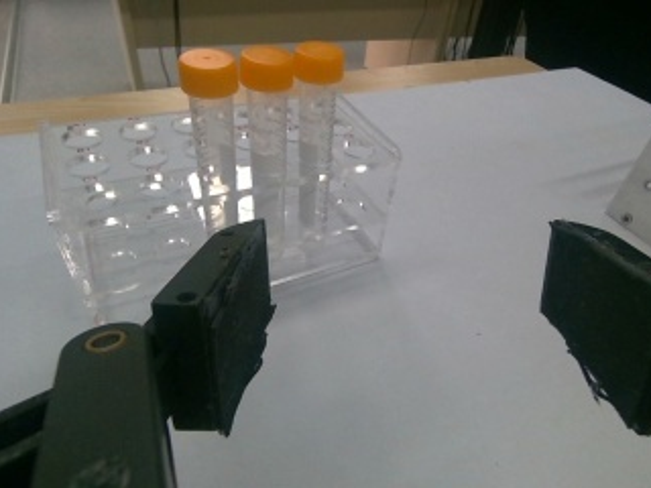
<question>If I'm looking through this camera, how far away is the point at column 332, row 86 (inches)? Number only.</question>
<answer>7.3</answer>
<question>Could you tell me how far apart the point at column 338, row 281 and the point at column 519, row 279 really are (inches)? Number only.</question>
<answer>4.4</answer>
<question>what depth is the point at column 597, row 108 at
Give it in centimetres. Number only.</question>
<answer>47.4</answer>
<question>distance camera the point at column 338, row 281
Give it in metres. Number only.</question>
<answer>0.253</answer>
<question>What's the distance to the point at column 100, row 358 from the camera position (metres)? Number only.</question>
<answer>0.064</answer>
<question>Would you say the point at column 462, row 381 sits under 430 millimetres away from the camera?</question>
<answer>Yes.</answer>
